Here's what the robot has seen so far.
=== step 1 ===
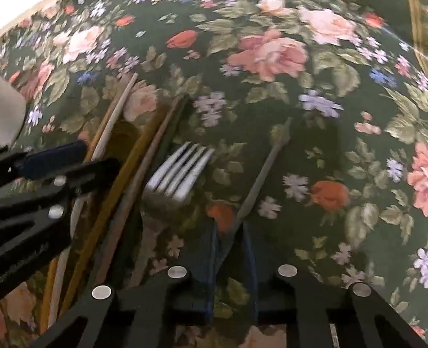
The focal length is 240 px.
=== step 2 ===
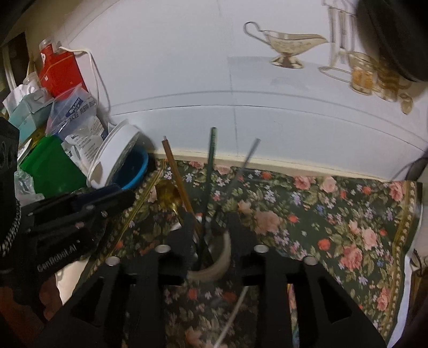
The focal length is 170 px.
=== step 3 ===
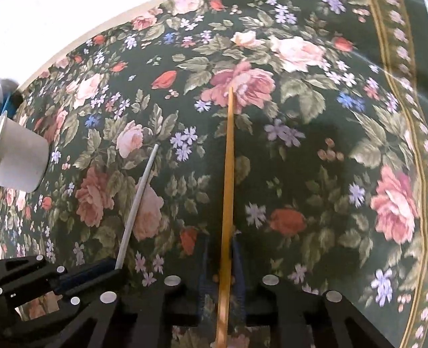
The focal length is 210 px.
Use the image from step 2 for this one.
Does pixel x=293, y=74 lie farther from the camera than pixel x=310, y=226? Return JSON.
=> {"value": false}
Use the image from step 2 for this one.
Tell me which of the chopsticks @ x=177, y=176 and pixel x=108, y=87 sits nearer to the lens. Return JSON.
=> {"value": "chopsticks @ x=177, y=176"}
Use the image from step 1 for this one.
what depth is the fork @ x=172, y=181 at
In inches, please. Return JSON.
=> {"value_in": 5.3}
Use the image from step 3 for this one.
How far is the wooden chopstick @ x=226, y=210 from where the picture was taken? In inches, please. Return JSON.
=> {"value_in": 4.9}
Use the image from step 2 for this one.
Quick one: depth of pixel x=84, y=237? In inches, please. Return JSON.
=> {"value_in": 2.9}
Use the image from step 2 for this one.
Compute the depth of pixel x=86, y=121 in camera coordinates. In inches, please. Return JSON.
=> {"value_in": 12.2}
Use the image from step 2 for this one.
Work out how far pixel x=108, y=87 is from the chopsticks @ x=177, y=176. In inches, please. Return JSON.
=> {"value_in": 13.8}
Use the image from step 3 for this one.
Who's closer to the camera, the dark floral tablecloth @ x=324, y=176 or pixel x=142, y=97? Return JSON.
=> {"value": "dark floral tablecloth @ x=324, y=176"}
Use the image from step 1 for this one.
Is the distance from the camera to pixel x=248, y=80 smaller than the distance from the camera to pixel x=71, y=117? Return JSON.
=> {"value": true}
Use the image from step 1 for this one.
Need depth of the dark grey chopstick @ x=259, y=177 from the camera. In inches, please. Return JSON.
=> {"value_in": 5.3}
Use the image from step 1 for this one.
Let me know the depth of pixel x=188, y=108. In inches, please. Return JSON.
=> {"value_in": 6.3}
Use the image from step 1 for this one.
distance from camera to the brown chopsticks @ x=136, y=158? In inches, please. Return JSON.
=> {"value_in": 5.7}
